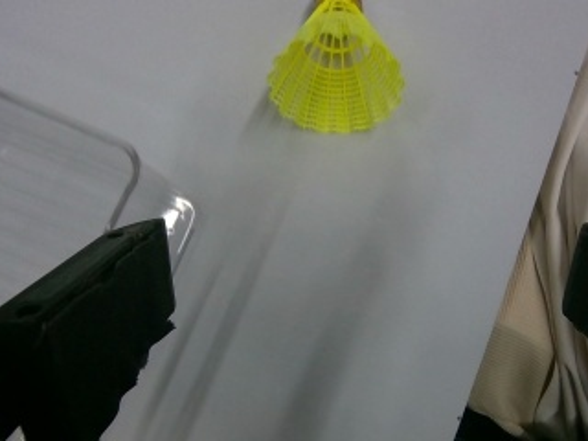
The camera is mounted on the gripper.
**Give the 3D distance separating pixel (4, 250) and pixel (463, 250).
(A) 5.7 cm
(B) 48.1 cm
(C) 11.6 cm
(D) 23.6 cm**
(D)

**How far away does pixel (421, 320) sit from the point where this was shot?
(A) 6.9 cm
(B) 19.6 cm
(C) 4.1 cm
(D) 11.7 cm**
(B)

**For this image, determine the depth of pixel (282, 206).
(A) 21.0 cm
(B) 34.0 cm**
(A)

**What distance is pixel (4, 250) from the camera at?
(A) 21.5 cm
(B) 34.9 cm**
(A)

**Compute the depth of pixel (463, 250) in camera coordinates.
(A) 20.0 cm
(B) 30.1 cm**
(A)

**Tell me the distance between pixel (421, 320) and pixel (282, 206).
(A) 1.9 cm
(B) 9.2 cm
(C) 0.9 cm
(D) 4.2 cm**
(B)

